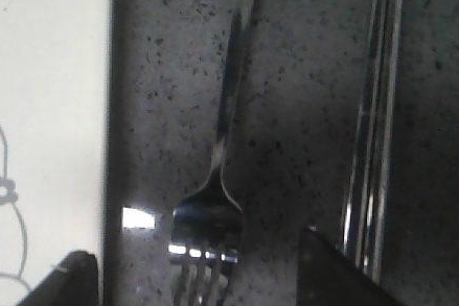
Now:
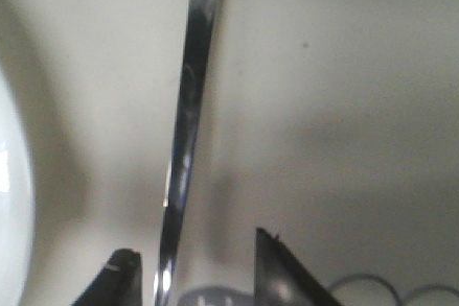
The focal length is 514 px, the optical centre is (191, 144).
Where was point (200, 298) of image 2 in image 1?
out of view
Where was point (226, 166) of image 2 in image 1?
out of view
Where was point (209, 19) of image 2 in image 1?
out of view
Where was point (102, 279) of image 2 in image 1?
on the gripper
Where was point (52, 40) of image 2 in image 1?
out of view
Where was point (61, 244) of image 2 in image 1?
out of view
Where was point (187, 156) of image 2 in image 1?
out of view
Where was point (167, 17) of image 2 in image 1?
out of view
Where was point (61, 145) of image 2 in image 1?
out of view
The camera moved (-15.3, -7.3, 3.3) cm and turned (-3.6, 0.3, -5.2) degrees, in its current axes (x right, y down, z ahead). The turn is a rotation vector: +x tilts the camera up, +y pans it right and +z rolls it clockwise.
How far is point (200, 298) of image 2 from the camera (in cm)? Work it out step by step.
Match in image 1: out of view, so can't triangulate
Depth ~ 16.2 cm
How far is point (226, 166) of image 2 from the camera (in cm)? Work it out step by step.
Match in image 1: out of view, so can't triangulate
Depth ~ 15.4 cm
